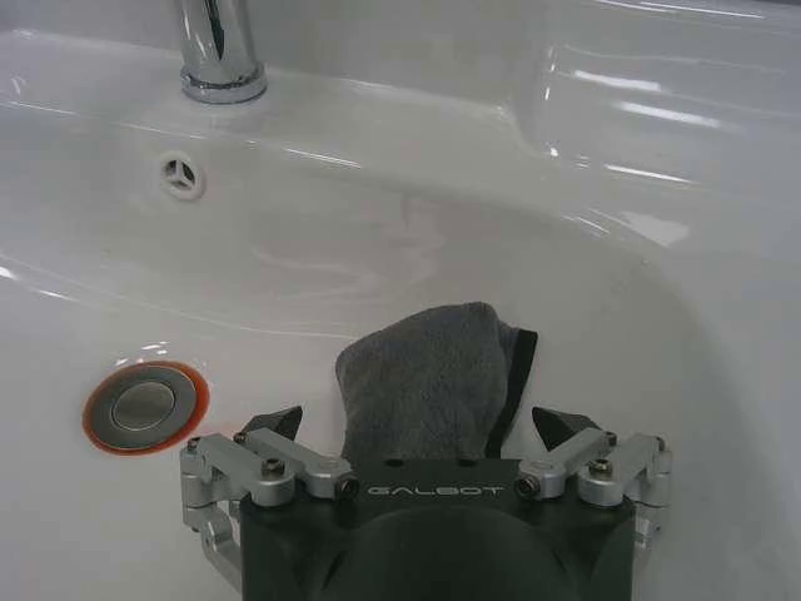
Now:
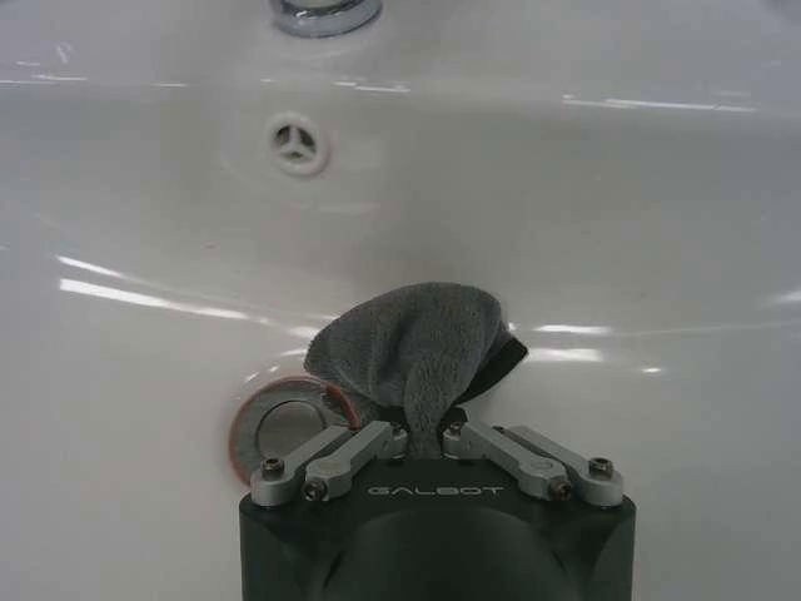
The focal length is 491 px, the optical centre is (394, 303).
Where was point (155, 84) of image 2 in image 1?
[81, 116]
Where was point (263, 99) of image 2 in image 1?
[161, 139]
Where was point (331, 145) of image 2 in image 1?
[205, 178]
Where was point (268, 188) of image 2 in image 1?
[158, 206]
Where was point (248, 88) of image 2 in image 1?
[151, 129]
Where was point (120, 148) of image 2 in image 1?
[45, 159]
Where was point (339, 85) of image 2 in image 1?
[219, 138]
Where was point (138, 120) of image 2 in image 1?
[63, 140]
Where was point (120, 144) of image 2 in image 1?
[45, 156]
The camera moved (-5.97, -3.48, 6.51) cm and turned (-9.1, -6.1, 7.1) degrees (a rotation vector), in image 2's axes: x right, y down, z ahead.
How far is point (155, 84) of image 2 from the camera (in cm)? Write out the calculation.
Same point in image 1: (81, 116)
Lens distortion: small
Corrected for the turn = (81, 116) rotated by (9.1, 6.1, -7.1) degrees = (107, 75)
Shift in x = 107 - 155 = -48 px
Pixels from centre = 107 - 394 = -287 px
Depth = (focal length · move right - pixels from centre · move ahead) / shift = (491 · (-5.97) - (-287) · 6.51) / (-48) = (-2931.27 - (-1868.37)) / (-48) = -1062.9 / (-48) = 22.1 cm
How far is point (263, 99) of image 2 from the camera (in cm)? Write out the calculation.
Same point in image 1: (161, 139)
Lens distortion: small
Corrected for the turn = (161, 139) rotated by (9.1, 6.1, -7.1) degrees = (187, 85)
Shift in x = 187 - 263 = -76 px
Pixels from centre = 187 - 394 = -207 px
Depth = (focal length · move right - pixels from centre · move ahead) / shift = (491 · (-5.97) - (-207) · 6.51) / (-76) = (-2931.27 - (-1347.57)) / (-76) = -1583.7 / (-76) = 20.8 cm
